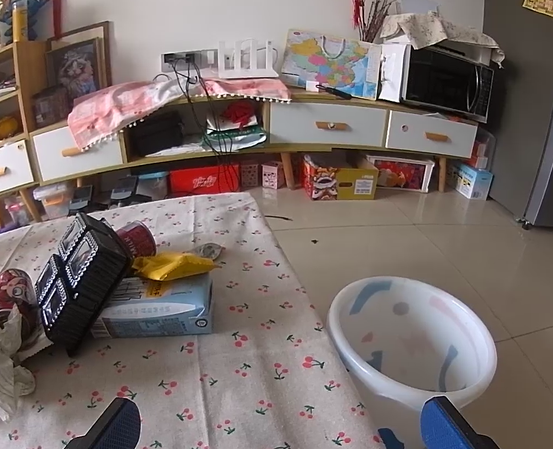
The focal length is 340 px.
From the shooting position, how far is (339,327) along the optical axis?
301mm

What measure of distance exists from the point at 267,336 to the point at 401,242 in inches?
35.41

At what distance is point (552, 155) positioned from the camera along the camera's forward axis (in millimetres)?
1089

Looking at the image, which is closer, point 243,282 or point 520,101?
point 243,282

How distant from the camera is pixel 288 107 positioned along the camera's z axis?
122.3cm

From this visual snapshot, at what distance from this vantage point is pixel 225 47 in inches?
50.87

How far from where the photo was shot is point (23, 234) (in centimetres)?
46.2

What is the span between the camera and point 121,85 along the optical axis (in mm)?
1199

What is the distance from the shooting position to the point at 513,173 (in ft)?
4.386

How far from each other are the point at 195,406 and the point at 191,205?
347 mm

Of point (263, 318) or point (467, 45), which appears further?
point (467, 45)

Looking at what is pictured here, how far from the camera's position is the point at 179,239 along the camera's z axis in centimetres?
42.7

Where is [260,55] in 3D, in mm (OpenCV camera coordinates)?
(-69, -729, 1315)

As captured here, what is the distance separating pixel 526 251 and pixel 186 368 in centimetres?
138.0

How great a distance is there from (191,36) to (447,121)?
114.1cm

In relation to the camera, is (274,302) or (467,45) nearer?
(274,302)

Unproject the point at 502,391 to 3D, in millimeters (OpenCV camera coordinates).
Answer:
(500, 332, 551)

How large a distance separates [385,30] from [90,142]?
128.4 centimetres

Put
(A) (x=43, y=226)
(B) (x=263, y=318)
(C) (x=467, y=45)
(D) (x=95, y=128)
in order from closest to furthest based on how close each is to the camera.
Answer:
(B) (x=263, y=318)
(A) (x=43, y=226)
(D) (x=95, y=128)
(C) (x=467, y=45)

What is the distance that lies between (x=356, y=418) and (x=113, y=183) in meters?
1.292

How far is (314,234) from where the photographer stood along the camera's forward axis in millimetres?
1100

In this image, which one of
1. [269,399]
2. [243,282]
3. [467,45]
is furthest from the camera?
[467,45]

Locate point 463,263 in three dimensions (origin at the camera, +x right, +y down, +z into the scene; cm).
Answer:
(61.2, 10.2, 98.8)
